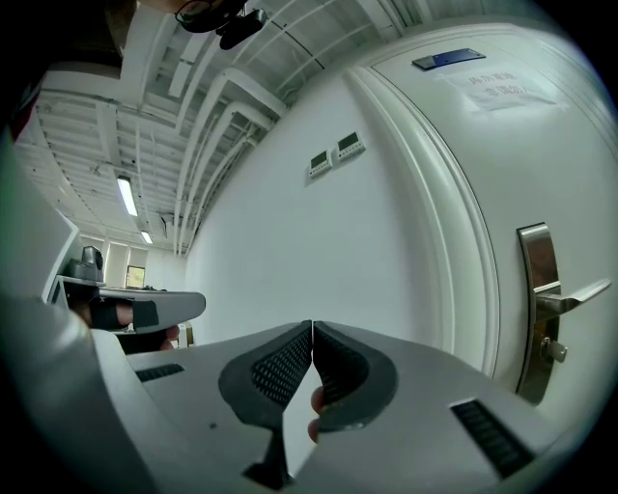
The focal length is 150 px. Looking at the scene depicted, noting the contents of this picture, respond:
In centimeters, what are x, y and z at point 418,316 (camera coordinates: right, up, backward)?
(19.6, -12.7, -21.5)

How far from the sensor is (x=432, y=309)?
0.666 feet

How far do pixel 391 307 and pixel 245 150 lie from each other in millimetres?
1762

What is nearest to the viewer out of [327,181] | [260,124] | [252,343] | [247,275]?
[252,343]

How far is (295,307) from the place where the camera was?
41.8 cm

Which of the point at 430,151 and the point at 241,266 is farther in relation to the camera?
the point at 241,266

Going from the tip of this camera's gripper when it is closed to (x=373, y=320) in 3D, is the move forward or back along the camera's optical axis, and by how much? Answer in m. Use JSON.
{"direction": "forward", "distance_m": 0.162}

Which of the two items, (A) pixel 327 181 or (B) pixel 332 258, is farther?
(A) pixel 327 181

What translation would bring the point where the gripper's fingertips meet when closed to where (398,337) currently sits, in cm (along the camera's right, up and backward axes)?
(17.4, -12.0, -12.2)

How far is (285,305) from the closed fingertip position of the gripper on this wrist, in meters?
0.38

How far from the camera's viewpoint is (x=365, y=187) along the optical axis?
34.1cm

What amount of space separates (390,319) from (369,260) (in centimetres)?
12.8

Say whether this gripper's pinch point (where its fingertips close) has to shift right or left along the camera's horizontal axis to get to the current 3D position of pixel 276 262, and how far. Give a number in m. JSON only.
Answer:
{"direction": "left", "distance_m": 0.118}

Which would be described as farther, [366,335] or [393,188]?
[393,188]

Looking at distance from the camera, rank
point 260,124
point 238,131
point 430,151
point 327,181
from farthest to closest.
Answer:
point 238,131 > point 260,124 > point 327,181 > point 430,151

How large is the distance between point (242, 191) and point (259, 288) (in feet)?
2.54

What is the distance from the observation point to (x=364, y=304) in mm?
289

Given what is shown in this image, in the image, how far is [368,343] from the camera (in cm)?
6.6

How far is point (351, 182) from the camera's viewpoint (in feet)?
1.22

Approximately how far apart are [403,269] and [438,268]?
0.216 ft

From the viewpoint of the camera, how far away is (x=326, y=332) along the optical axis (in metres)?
0.09

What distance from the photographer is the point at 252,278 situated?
62.3 centimetres

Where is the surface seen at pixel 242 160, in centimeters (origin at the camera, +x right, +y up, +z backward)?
(-68.0, 86.6, -125.7)

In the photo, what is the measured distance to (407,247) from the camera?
0.839 feet

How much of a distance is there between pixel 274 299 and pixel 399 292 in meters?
0.40

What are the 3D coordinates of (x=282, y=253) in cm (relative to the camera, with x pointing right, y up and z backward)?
(-10.0, -2.2, -50.9)

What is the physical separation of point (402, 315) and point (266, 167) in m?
0.93
